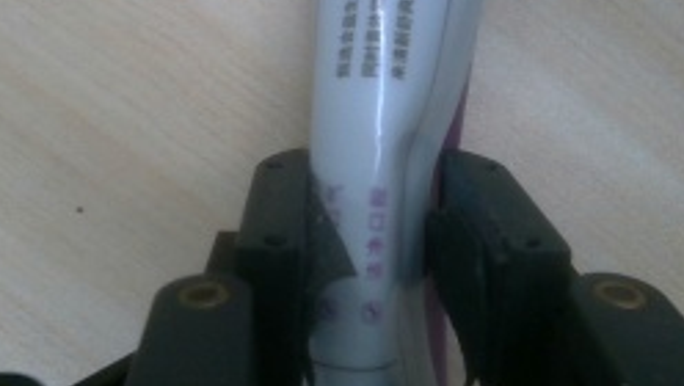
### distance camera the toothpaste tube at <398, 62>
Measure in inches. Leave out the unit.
3.3

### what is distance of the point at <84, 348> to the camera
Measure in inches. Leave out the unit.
4.8

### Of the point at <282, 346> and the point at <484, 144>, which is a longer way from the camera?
point at <484, 144>

